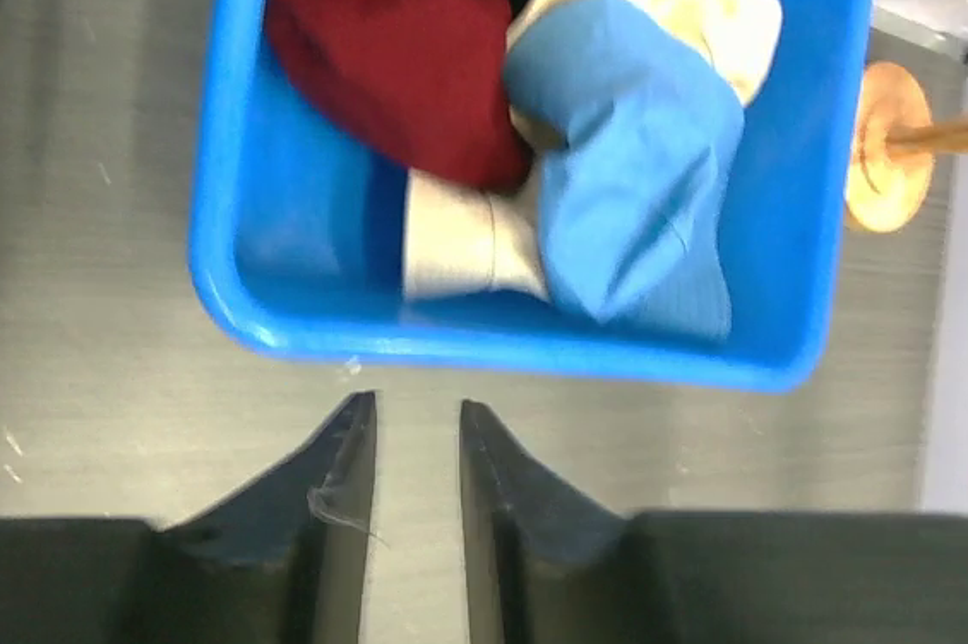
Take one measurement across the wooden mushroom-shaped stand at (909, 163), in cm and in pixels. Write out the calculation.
Physical span ≈ 13.2 cm
Edges: (900, 227), (921, 88)
Apparent span = √((921 − 900)² + (227 − 88)²) = 141 px
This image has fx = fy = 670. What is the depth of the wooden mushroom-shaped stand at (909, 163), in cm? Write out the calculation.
Depth = focal length × physical span / apparent span = 670 × 13.2 / 141 = 62.7 cm
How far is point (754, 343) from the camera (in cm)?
44.0
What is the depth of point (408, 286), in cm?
37.4
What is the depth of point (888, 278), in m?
0.669
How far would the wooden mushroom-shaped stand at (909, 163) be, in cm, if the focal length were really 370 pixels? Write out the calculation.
Depth = focal length × physical span / apparent span = 370 × 13.2 / 141 = 34.6 cm
